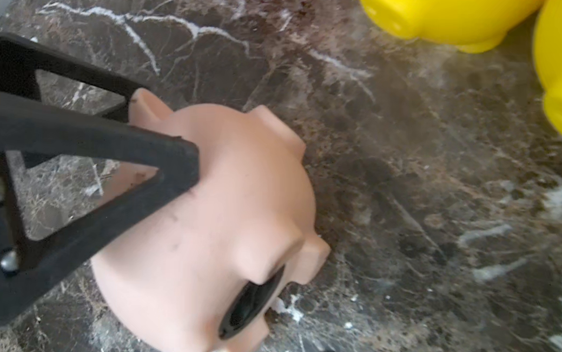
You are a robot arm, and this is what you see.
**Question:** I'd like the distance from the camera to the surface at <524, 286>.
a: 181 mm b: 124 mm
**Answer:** a: 181 mm

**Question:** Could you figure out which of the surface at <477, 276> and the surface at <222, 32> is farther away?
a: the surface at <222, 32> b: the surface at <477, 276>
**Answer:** a: the surface at <222, 32>

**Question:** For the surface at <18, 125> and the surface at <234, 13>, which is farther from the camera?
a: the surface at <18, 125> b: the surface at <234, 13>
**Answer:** b: the surface at <234, 13>

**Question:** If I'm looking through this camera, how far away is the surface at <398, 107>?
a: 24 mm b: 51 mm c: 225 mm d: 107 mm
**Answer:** c: 225 mm

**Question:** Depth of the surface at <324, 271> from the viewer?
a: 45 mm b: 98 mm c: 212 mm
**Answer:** c: 212 mm

